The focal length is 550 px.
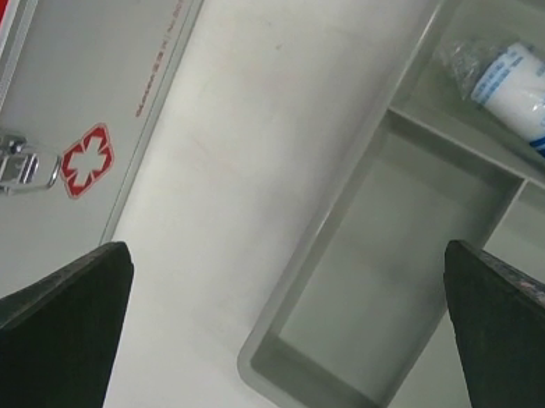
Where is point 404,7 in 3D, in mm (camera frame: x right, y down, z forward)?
(66, -97, 263)

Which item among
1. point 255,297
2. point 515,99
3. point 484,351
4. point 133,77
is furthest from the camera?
point 255,297

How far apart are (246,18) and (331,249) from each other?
133 mm

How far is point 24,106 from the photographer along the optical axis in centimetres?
22.3

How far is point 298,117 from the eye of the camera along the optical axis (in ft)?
0.94

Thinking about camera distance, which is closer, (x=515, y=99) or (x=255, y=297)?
(x=515, y=99)

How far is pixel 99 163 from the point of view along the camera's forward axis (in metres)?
0.29

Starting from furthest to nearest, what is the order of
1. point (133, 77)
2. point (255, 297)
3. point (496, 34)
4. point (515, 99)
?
point (255, 297)
point (133, 77)
point (496, 34)
point (515, 99)

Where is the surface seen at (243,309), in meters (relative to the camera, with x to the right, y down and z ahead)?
(-0.016, 0.058, 0.301)

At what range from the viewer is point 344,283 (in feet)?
0.92

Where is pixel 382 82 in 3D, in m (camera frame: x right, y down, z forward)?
(0.055, -0.061, 0.269)

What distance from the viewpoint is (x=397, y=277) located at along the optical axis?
271 mm

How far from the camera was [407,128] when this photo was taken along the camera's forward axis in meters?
0.27

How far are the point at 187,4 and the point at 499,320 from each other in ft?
0.79

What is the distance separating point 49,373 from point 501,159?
217 millimetres

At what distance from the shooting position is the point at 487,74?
0.726 feet

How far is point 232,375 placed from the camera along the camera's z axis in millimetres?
306

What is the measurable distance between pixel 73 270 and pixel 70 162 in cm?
15.7

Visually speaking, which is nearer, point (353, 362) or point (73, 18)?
point (73, 18)

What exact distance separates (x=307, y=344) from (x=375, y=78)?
0.468 feet

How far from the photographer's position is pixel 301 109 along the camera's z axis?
284mm

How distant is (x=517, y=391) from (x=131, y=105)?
238 mm
